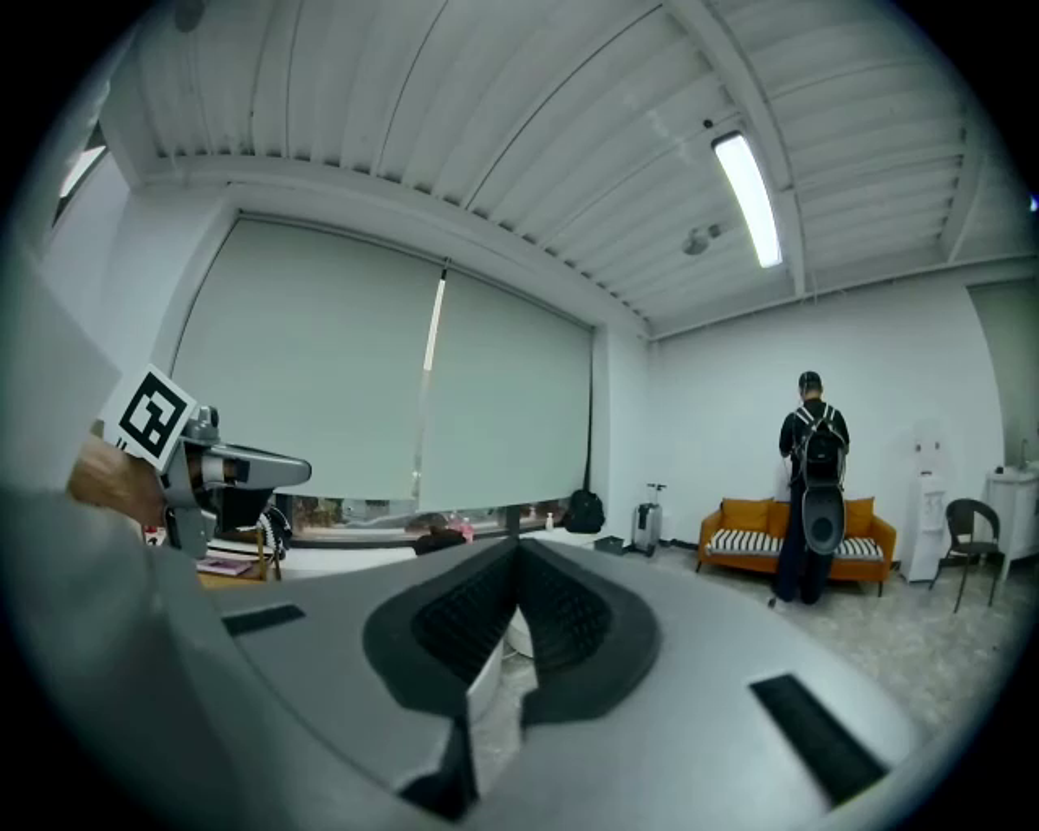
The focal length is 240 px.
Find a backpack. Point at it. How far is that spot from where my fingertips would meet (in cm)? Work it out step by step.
Where the fingertips would meet: pixel (510, 531), depth ~ 10.7 cm
Backpack: pixel (586, 518), depth ~ 212.8 cm
Ahead = object depth - fingertip depth = 212.8 - 10.7 = 202.1 cm
Right of the fingertips ~ 57.6 cm
Down from the fingertips ~ 88.7 cm
Straight-line distance = sqrt(ahead**2 + right**2 + down**2) = sqrt(202.1**2 + 57.6**2 + 88.7**2) = 228.1 cm
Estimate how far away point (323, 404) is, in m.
1.219
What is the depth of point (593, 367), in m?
2.658
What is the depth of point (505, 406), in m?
1.953
